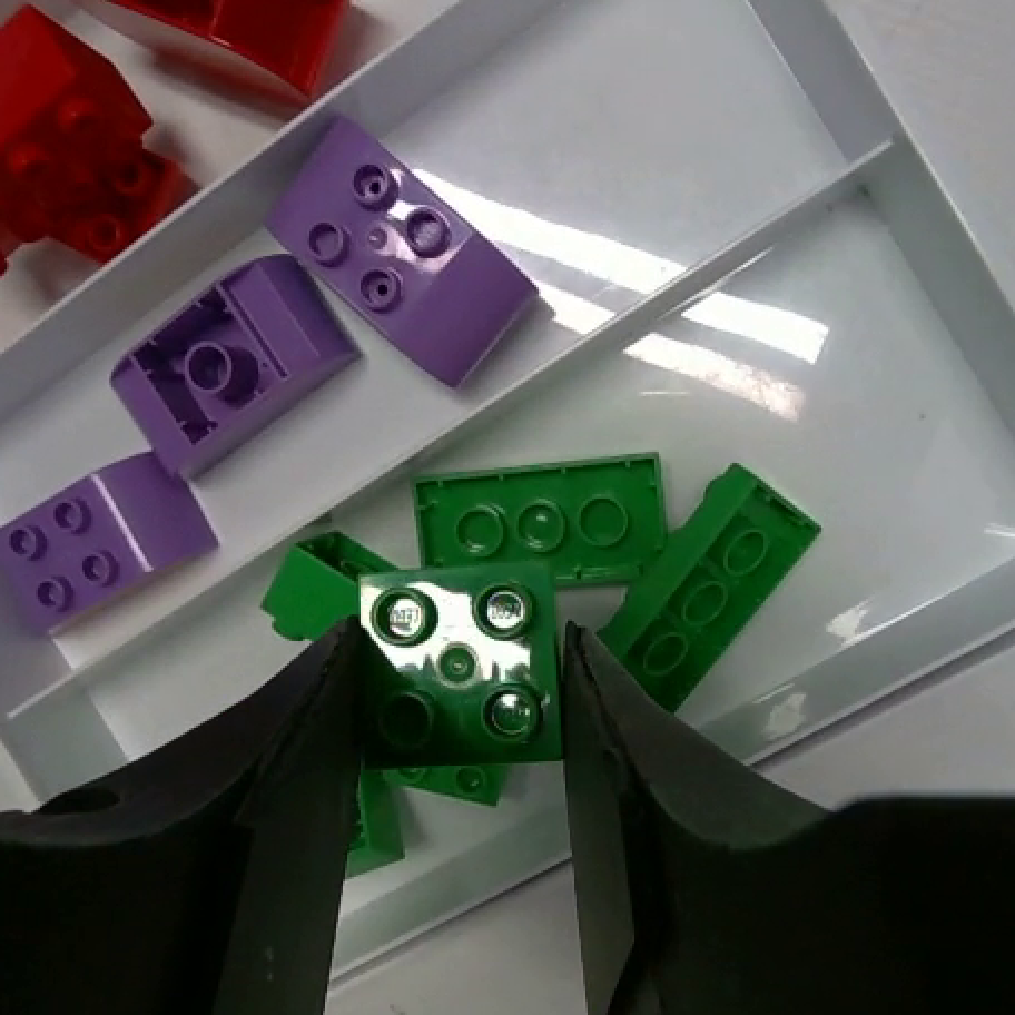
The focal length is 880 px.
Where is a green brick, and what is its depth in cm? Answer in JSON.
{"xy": [466, 635], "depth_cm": 13.8}
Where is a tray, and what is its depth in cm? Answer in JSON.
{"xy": [773, 294], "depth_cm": 21.9}
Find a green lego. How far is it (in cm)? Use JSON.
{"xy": [717, 568], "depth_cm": 21.4}
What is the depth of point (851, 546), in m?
0.224
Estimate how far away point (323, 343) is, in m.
0.223
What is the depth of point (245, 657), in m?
0.255
